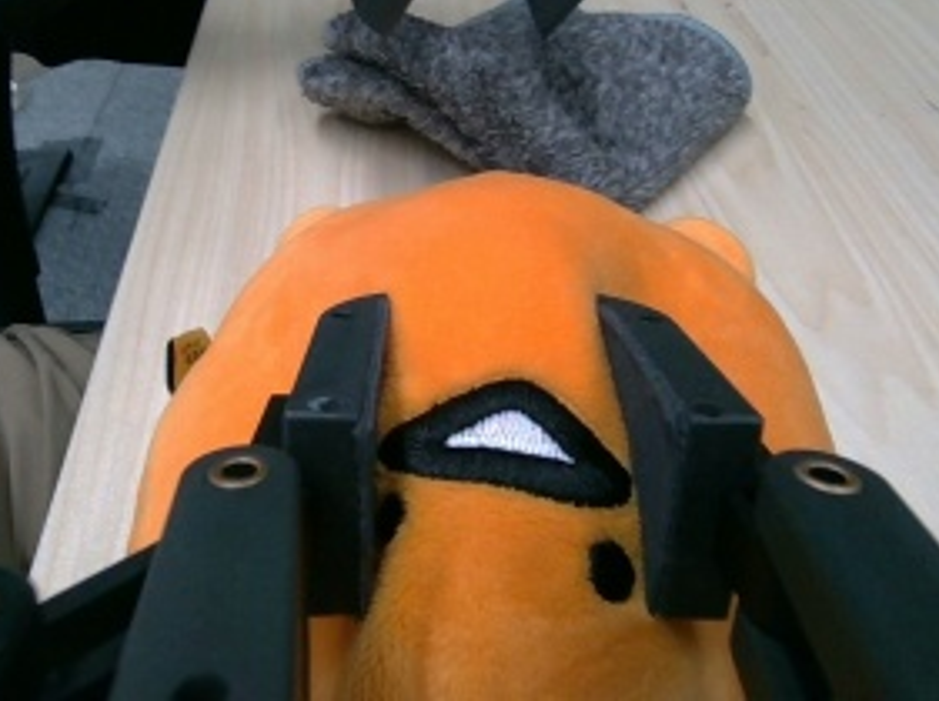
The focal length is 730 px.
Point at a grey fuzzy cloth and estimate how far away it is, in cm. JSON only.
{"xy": [593, 108], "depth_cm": 29.1}
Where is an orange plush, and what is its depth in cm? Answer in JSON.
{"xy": [492, 252], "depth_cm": 9.9}
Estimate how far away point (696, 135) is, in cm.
28.6
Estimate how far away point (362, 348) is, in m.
0.082
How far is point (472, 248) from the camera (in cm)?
10.0
